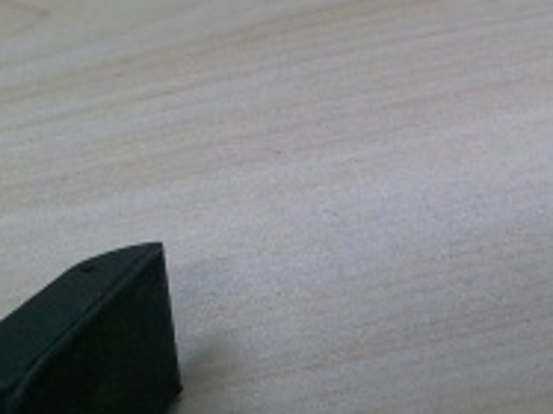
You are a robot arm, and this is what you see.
**I want to know how far the surface at 545,131 is from the camera. Reply in plain English.**
In this image, the depth of the surface at 545,131 is roughly 0.118 m.

**I want to know how far the surface at 93,25 is from the camera. Reply in plain English.**
In this image, the depth of the surface at 93,25 is roughly 0.149 m.

**I want to know how far the surface at 81,317 is from the camera. Reply in plain English.**
In this image, the depth of the surface at 81,317 is roughly 0.074 m.

